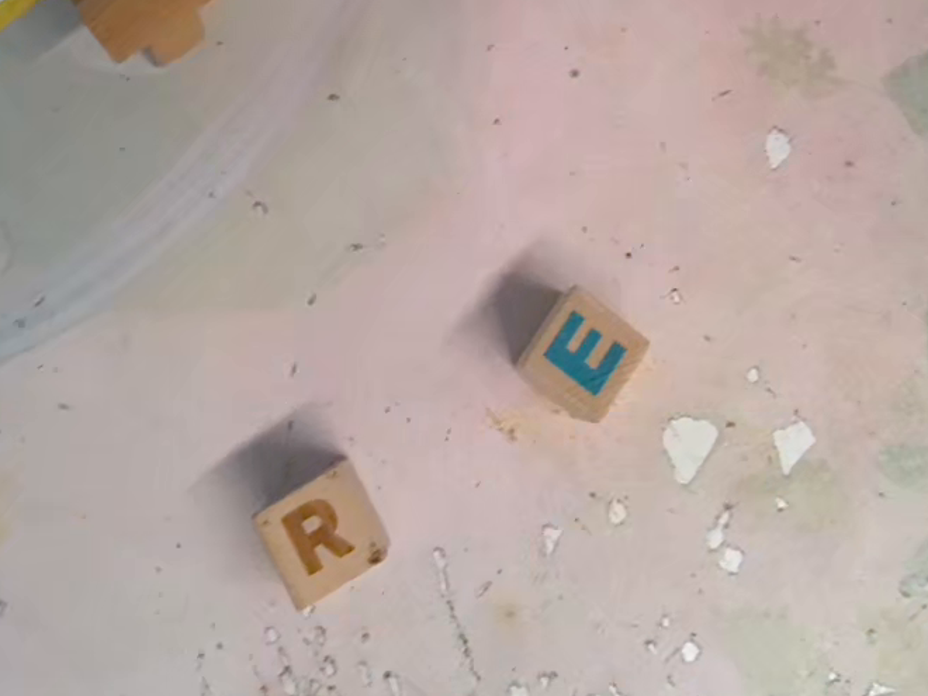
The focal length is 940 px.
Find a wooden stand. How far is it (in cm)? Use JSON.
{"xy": [139, 2], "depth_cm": 25.9}
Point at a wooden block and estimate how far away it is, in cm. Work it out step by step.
Position in the image: (326, 540)
Edge pixels: (276, 565), (373, 507)
Size in the image = √((373 − 276)² + (565 − 507)²) = 113 px
Physical size ≈ 3.2 cm
Depth = focal length × physical size / size in the image = 940 × 3.2 / 113 = 26.6 cm
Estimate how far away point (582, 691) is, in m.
0.305
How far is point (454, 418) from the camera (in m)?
0.310
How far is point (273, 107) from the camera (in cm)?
31.4
